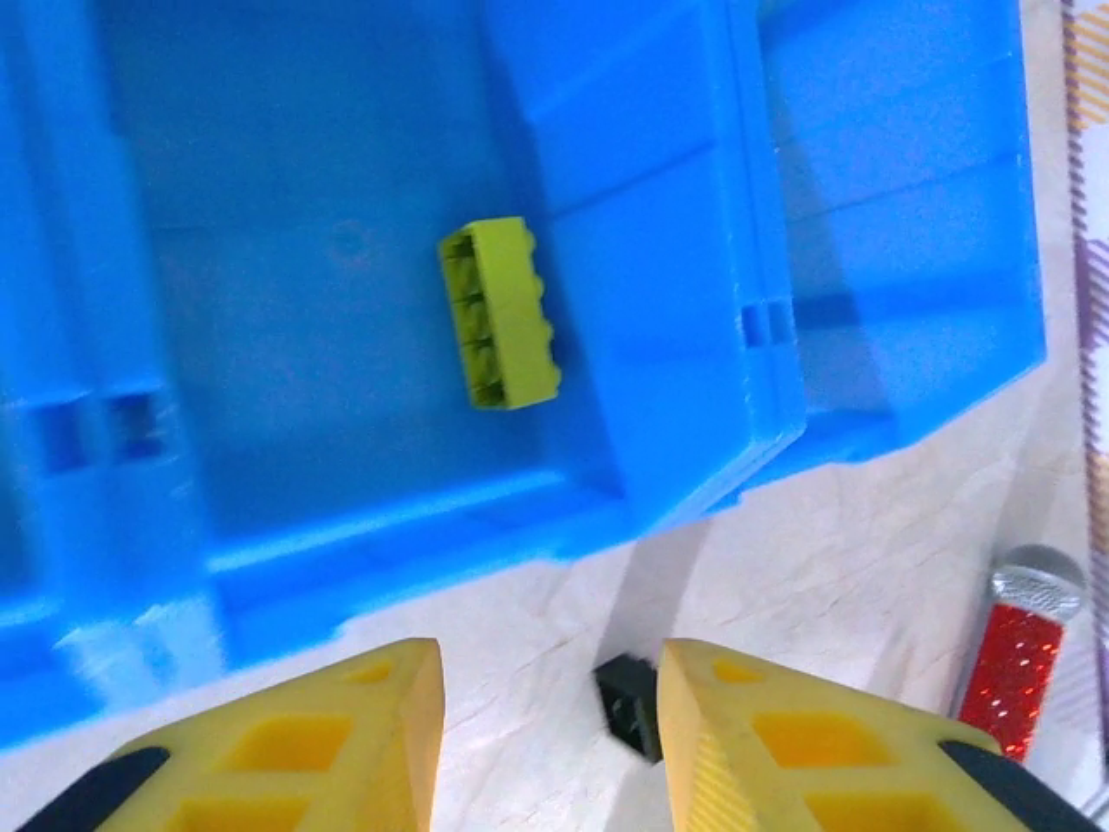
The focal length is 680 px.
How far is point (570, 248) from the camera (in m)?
0.23
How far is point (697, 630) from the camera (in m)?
0.32
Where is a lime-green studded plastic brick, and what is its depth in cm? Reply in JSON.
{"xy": [494, 286], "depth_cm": 22.8}
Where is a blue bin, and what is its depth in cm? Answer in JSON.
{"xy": [255, 460], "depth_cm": 21.8}
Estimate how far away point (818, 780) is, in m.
0.06
